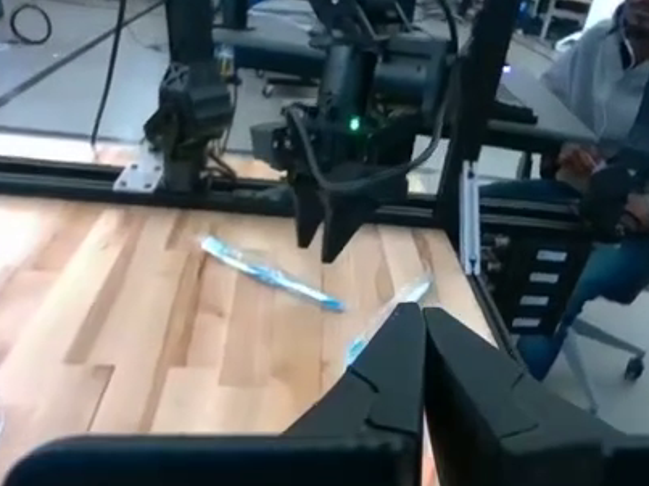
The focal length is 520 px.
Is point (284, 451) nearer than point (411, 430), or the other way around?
point (284, 451)

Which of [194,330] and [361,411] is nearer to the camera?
[361,411]

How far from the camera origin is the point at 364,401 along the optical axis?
6.6cm

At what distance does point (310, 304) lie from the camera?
559 mm

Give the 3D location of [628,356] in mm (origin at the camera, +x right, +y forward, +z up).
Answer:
(1078, 1751, -404)

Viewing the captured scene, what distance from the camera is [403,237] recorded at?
70.3 centimetres

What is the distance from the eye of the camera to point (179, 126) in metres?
0.639

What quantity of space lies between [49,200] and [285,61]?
0.467 metres

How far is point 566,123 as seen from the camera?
1.051 meters

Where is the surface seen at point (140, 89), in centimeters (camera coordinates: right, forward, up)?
(-113.8, 335.6, 96.3)

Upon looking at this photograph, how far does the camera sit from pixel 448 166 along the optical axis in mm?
685

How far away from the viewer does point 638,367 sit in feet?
5.524

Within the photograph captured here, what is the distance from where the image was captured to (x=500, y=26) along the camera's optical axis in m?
0.595

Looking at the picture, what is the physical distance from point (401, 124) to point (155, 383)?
1.002ft

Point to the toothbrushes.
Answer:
[409,292]

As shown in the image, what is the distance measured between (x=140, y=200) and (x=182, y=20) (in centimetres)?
23.2

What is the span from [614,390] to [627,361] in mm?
182

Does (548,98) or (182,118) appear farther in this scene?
(548,98)
